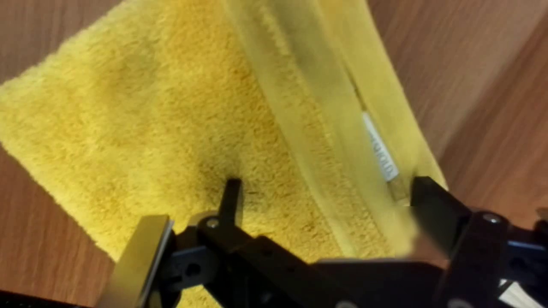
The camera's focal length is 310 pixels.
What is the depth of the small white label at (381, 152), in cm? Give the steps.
Physical size ~ 4.0 cm
Opposite edges: (364, 112), (393, 179)
Apparent size = sqrt((393 - 364)**2 + (179 - 112)**2) = 73 px
Distance from the camera = focal length * physical size / apparent size = 310 * 4.0 / 73 = 17.0 cm
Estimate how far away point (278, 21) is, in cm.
14.3
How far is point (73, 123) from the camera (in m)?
0.161
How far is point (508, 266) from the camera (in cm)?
11.4
